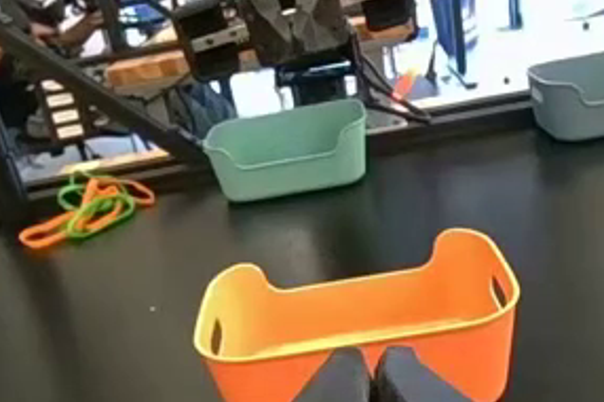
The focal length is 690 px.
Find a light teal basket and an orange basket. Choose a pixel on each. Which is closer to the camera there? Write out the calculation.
Light teal basket: pixel (288, 163), depth ≈ 62.6 cm
Orange basket: pixel (433, 309), depth ≈ 39.1 cm
Compare the depths: 39.1 < 62.6
Closer: orange basket
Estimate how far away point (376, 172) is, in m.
0.66
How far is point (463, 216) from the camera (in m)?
0.53
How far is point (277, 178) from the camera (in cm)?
63.8
